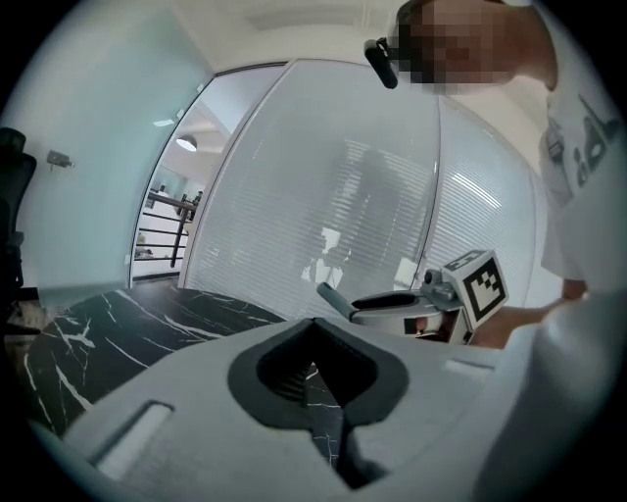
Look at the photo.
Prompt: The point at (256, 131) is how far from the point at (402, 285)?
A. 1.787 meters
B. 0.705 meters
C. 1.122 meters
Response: C.

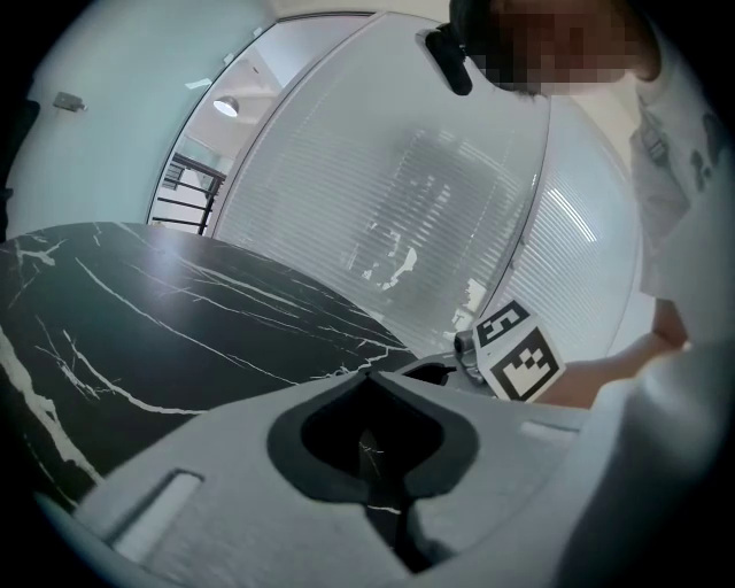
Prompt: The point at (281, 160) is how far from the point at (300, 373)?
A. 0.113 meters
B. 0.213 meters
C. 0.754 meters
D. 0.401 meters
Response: C.

